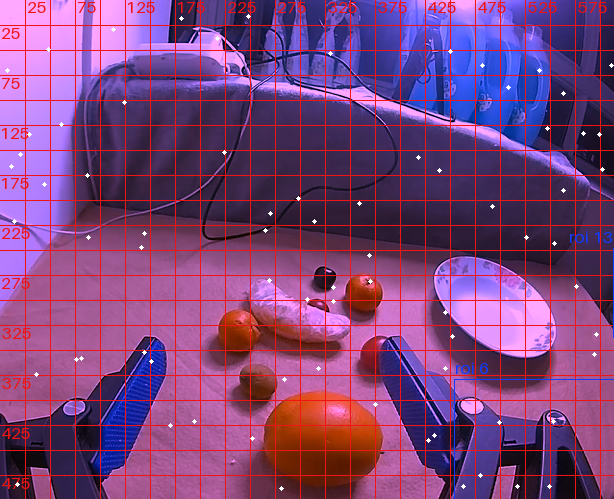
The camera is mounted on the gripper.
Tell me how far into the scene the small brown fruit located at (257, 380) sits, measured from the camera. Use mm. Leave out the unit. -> 228
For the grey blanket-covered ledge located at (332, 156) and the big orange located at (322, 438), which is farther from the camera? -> grey blanket-covered ledge
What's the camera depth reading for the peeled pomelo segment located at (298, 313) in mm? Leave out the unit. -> 292
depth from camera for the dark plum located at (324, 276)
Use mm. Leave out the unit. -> 358
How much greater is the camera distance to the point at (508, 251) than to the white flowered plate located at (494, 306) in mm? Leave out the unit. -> 119
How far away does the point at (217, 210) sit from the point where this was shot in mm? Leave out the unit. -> 443
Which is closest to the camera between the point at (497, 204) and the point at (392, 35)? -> point at (497, 204)
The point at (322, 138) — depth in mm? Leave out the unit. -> 390
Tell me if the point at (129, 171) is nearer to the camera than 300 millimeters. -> No.
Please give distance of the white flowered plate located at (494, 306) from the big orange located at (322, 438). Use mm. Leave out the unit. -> 319
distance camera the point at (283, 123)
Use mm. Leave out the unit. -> 379
